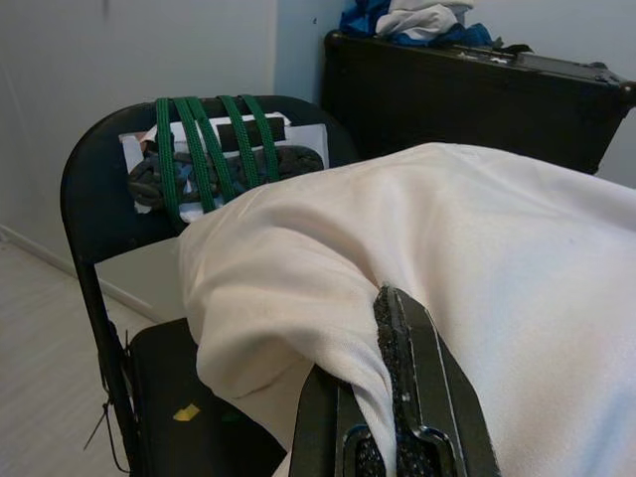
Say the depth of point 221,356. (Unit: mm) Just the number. 116
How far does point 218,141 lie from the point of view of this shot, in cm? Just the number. 51.9
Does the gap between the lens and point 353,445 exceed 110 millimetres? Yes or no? no
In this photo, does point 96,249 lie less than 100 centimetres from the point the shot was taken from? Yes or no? yes
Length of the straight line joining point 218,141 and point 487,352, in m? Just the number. 0.486
